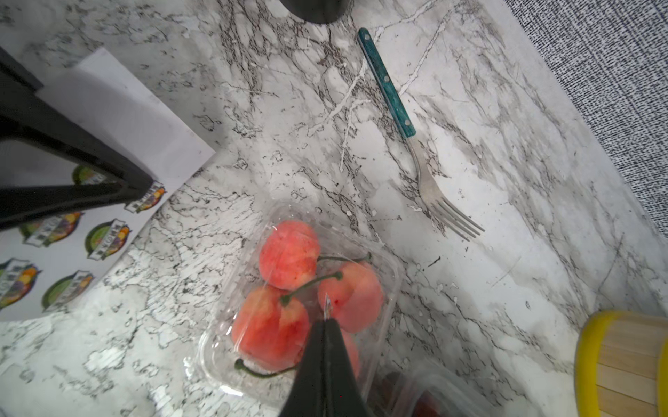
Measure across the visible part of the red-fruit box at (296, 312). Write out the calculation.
Actual size ~ 12.7 cm
Endpoints: (225, 282), (382, 349)
Size in pixels = sqrt((382 - 225)**2 + (349 - 282)**2) = 171 px
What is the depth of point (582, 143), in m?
0.334
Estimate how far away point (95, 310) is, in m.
0.138
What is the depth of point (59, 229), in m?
0.112
